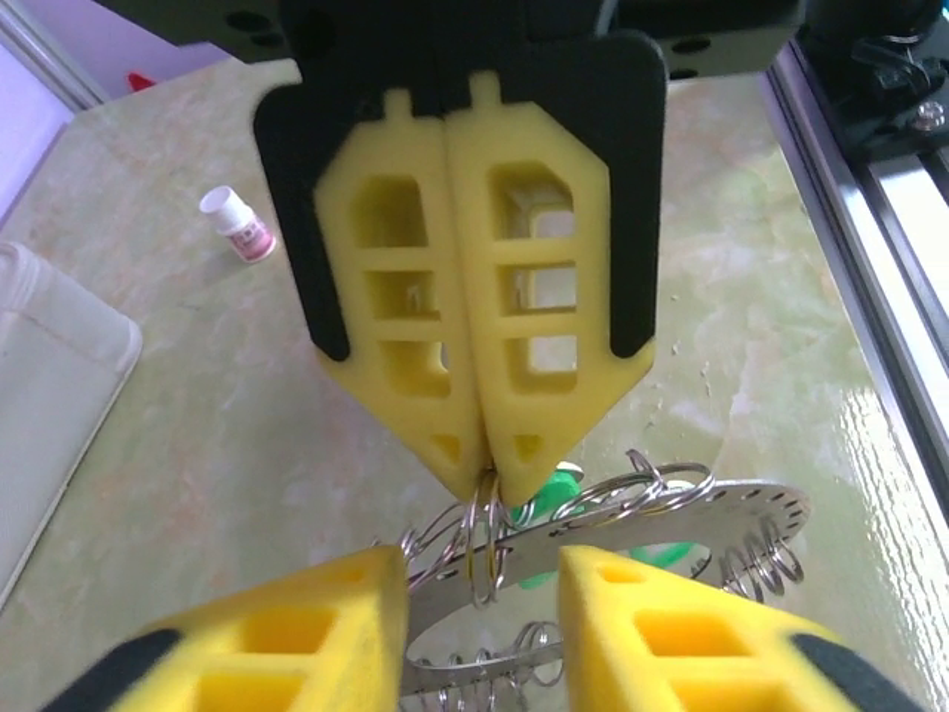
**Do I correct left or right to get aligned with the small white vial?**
left

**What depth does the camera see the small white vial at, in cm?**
39.5

